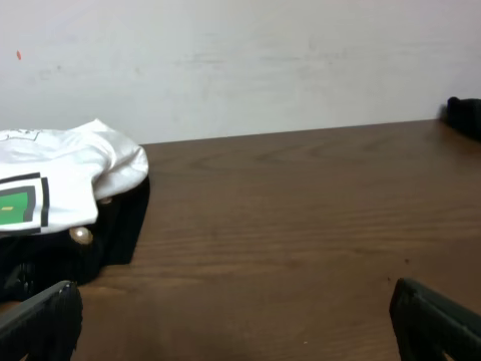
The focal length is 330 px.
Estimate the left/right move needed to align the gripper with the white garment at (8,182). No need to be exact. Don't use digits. Left: nine inches.
